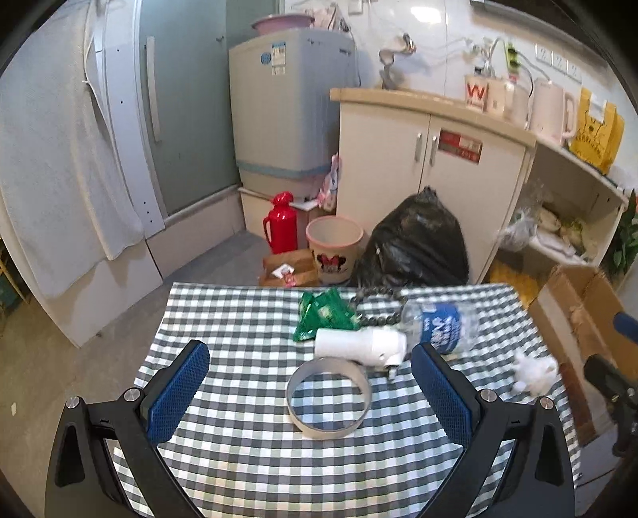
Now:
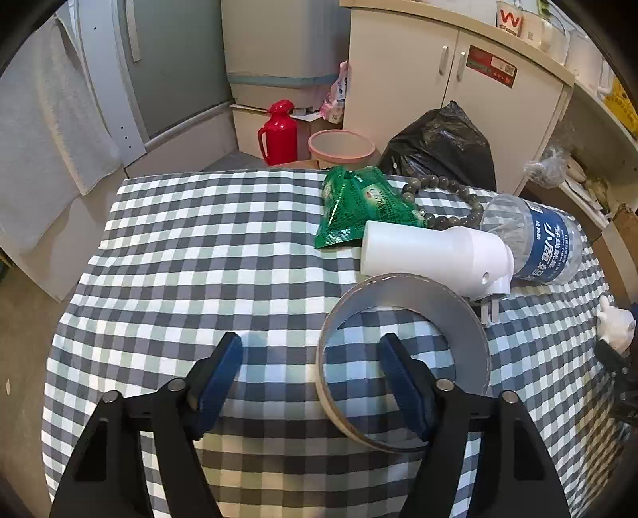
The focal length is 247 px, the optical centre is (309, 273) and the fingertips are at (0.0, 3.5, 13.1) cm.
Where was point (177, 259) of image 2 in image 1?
[218, 343]
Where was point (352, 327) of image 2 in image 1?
[308, 381]
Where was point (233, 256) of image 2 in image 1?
[249, 344]
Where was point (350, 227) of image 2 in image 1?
[312, 330]
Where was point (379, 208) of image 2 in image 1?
[327, 319]
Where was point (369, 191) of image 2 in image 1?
[322, 310]
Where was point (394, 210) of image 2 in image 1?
[337, 319]
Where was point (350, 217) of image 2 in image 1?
[311, 325]
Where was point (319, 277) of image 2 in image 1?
[294, 356]
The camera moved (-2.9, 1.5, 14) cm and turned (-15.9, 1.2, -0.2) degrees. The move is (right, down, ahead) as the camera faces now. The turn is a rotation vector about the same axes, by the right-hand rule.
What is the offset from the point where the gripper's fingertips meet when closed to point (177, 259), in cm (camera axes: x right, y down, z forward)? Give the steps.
In image 1: (218, 343)
Lens distortion: significant, but it mostly cancels in the depth
Corrected for the turn = (218, 343) rotated by (15.9, -1.2, 0.2) degrees = (216, 273)
Parallax in x = 216 - 177 = 39 px
Pixels from centre = 216 - 309 = -93 px
Depth = (focal length * move right - pixels from centre * move ahead) / parallax = (247 * (-2.9) - (-93) * 14) / 39 = (-716.3 - (-1302)) / 39 = 585.7 / 39 = 15.0 cm
Right of the camera ≈ -9.0 cm
Down from the camera ≈ -1.0 cm
From the fingertips = (right, down, depth) - fingertips = (-9.0, -1.0, 15.0) - (0.0, 3.5, 13.1) = (-9.0, -4.5, 1.9) cm
Would closing now pinch that exact spot? no
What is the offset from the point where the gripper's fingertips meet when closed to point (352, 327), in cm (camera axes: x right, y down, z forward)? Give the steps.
In image 1: (308, 381)
Lens distortion: small
Corrected for the turn = (308, 381) rotated by (15.9, -1.2, 0.2) degrees = (303, 306)
Parallax in x = 303 - 352 = -49 px
Pixels from centre = 303 - 309 = -6 px
Depth = (focal length * move right - pixels from centre * move ahead) / parallax = (247 * (-2.9) - (-6) * 14) / (-49) = (-716.3 - (-84)) / (-49) = -632.3 / (-49) = 12.9 cm
Right of the camera = (x - centre x) * depth / focal length = (352 - 309) * 12.9 / 247 = 2.2 cm
Down from the camera = (y - centre y) * depth / focal length = (327 - 273) * 12.9 / 247 = 2.8 cm
From the fingertips = (right, down, depth) - fingertips = (2.2, 2.8, 12.9) - (0.0, 3.5, 13.1) = (2.2, -0.7, -0.2) cm
Would closing now pinch that exact spot? maybe
